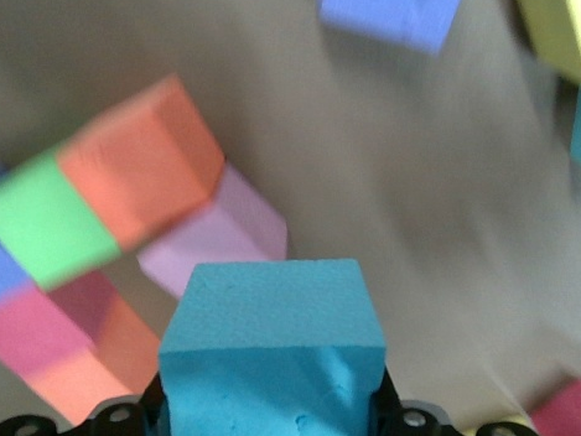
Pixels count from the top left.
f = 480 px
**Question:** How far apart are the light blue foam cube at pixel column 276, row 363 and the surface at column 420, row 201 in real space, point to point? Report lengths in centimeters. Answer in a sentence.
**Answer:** The light blue foam cube at pixel column 276, row 363 and the surface at column 420, row 201 sit about 22.7 cm from each other.

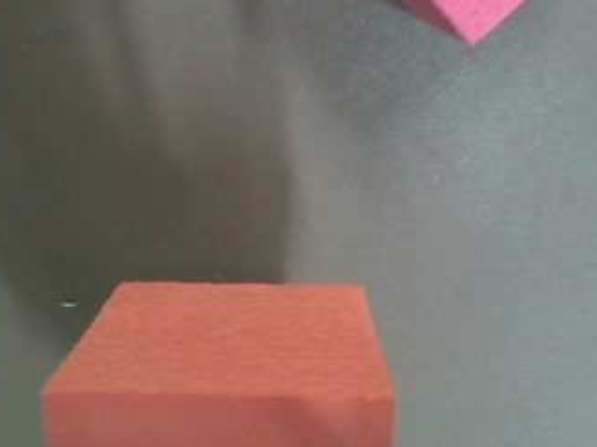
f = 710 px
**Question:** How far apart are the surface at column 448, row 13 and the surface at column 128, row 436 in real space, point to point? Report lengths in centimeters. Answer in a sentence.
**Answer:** The surface at column 448, row 13 and the surface at column 128, row 436 sit about 9.5 cm from each other.

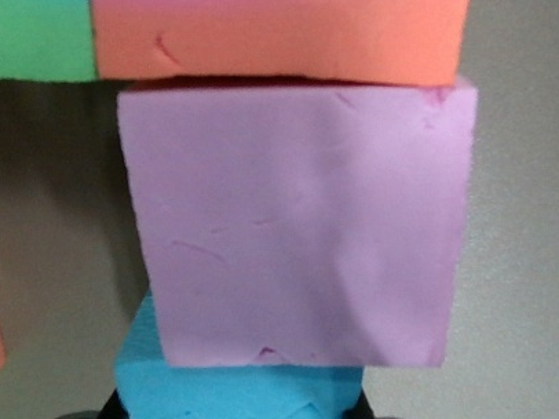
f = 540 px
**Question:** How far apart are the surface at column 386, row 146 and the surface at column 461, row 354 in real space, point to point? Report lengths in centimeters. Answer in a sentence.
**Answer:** The surface at column 386, row 146 and the surface at column 461, row 354 sit about 12.7 cm from each other.

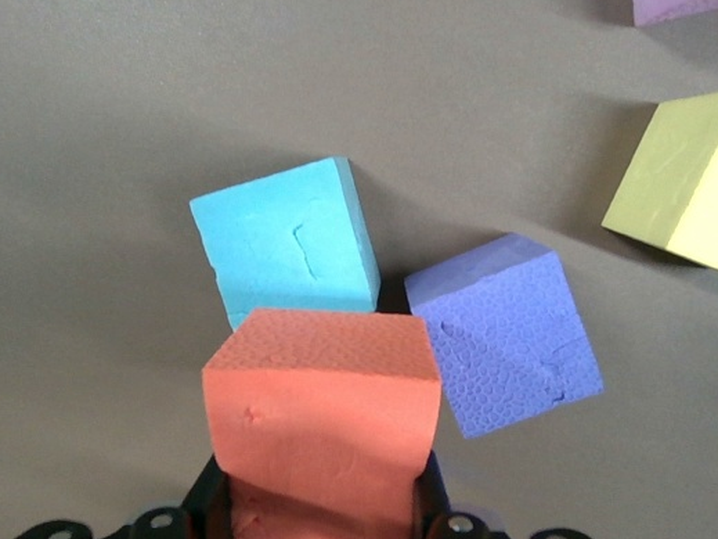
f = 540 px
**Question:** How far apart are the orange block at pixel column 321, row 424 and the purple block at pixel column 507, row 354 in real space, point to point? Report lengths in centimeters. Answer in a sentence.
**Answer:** The orange block at pixel column 321, row 424 and the purple block at pixel column 507, row 354 sit about 10.3 cm from each other.

